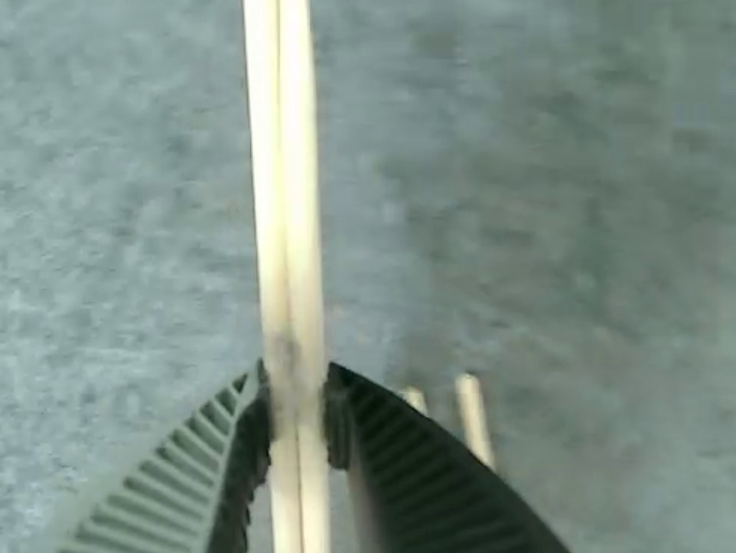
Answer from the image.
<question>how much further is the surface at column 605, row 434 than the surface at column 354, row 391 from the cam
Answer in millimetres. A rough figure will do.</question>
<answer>112 mm.</answer>
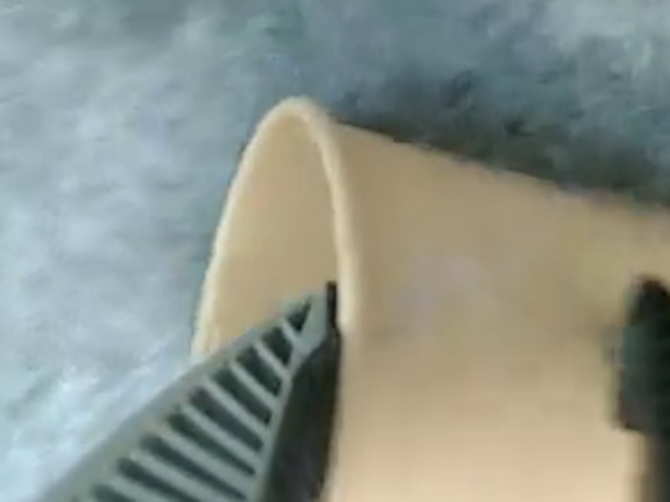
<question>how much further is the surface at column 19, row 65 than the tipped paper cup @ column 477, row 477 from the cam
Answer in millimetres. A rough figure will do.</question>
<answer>28 mm.</answer>
